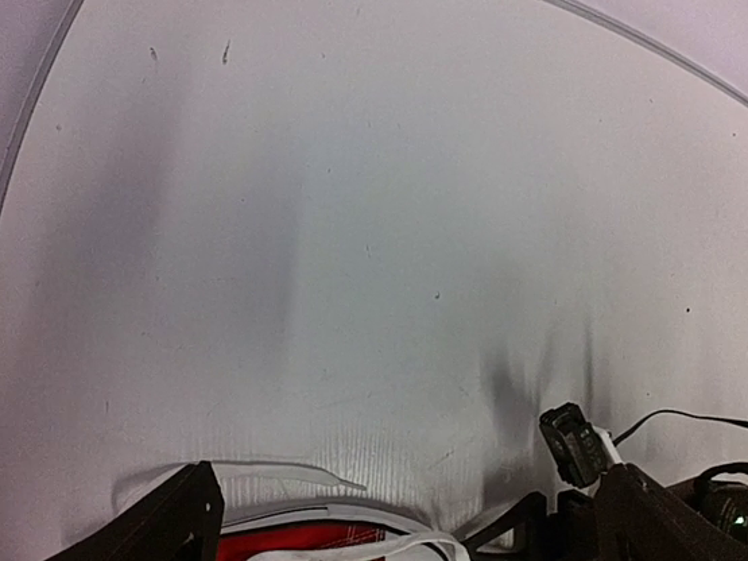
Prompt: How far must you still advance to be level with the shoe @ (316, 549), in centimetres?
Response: 7.6

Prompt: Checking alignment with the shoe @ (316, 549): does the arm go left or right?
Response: left

